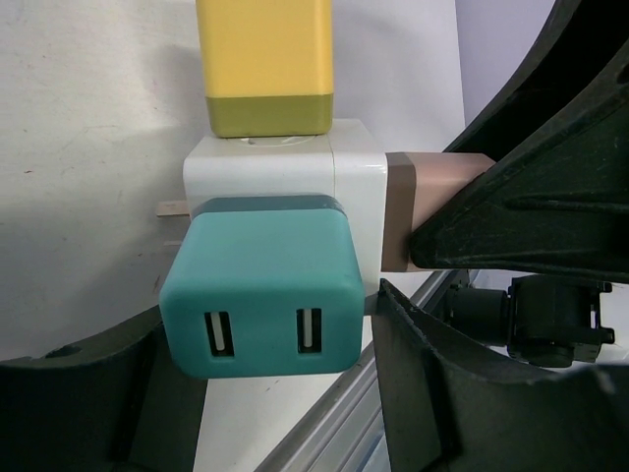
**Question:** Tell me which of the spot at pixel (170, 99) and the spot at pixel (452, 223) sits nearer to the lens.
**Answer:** The spot at pixel (452, 223).

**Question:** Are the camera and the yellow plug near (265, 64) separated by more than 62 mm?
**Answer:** Yes.

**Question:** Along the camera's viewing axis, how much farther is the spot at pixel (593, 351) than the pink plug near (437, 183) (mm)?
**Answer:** 211 mm.

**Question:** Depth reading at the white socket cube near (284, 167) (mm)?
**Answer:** 112 mm.

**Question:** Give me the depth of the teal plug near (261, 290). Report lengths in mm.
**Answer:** 81 mm.

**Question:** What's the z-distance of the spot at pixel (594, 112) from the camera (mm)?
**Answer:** 102 mm.

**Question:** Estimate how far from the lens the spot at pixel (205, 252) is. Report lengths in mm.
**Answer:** 89 mm.

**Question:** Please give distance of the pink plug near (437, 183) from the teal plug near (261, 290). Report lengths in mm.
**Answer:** 75 mm.

